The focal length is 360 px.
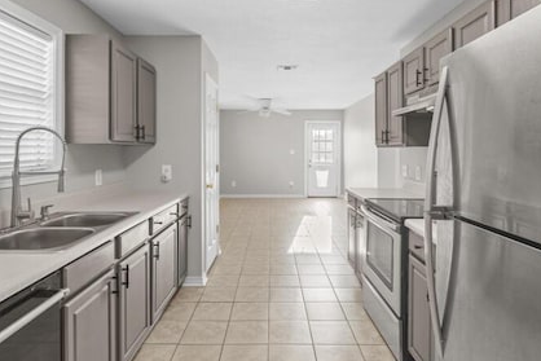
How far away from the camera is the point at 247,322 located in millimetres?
2882

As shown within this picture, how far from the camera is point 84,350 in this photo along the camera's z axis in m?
1.67

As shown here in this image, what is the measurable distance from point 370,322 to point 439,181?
2.00m

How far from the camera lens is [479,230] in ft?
3.26

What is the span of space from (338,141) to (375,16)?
706 centimetres

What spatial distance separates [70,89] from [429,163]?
2.44 metres

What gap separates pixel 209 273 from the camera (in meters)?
3.93

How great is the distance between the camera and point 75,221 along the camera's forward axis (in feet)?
7.64

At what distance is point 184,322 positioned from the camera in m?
2.87

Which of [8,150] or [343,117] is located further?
[343,117]

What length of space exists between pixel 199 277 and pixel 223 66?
9.01ft

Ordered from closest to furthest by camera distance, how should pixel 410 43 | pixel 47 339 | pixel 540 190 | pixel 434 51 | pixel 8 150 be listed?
pixel 540 190
pixel 47 339
pixel 8 150
pixel 434 51
pixel 410 43

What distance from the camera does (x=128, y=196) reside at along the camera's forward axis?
3.25 m

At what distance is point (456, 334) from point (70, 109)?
2.62 meters

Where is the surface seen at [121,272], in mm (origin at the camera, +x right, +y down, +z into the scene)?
(-823, 496, 2026)

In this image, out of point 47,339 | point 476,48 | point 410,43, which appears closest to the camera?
point 476,48

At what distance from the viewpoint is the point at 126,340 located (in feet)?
7.07

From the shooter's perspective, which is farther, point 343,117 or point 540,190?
point 343,117

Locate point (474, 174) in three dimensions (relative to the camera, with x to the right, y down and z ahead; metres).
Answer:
(0.57, -0.02, 1.01)

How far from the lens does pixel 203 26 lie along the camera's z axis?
3154 mm

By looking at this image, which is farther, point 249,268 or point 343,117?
point 343,117

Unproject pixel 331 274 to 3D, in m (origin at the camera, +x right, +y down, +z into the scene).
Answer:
(0.65, 0.99, 3.94)

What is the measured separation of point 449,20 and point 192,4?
6.75 feet
